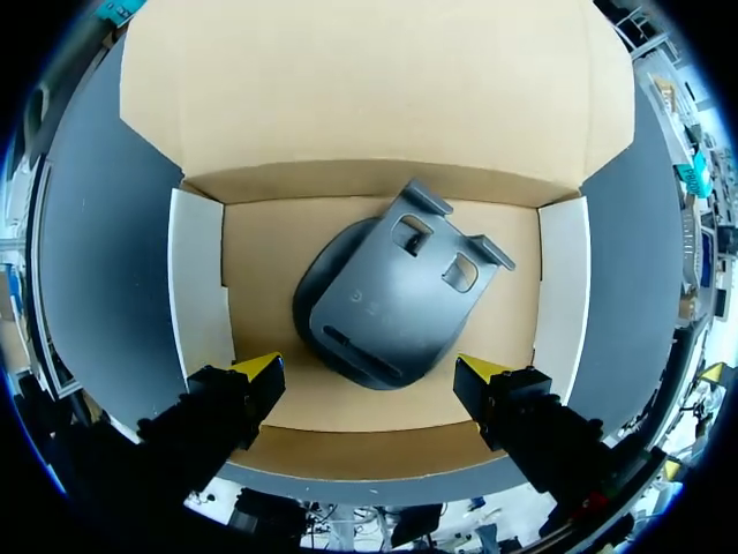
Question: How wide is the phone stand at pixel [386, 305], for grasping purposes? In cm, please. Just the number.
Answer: 7.1

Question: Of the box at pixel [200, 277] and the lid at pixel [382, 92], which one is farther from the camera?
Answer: box

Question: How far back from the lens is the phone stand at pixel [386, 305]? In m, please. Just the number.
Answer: 0.097

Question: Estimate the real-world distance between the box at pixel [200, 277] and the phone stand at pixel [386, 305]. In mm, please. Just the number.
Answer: 91

